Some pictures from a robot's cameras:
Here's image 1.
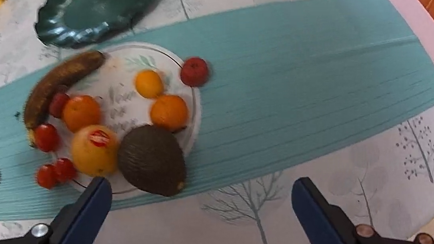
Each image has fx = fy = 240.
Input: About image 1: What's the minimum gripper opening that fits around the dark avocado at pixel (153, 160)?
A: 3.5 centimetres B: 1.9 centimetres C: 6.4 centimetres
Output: C
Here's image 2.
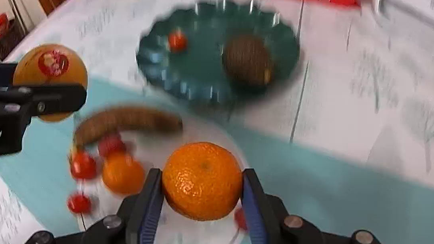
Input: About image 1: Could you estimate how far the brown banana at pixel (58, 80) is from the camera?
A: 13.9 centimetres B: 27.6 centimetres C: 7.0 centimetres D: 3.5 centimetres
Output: B
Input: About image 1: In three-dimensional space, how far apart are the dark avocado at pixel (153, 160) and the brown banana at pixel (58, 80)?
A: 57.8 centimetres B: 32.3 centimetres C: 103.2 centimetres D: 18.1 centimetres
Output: D
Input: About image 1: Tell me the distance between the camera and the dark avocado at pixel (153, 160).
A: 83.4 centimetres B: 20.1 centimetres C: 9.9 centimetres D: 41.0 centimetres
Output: B
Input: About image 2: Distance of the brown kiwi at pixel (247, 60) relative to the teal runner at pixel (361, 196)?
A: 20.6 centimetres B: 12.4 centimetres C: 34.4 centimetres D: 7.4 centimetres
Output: A
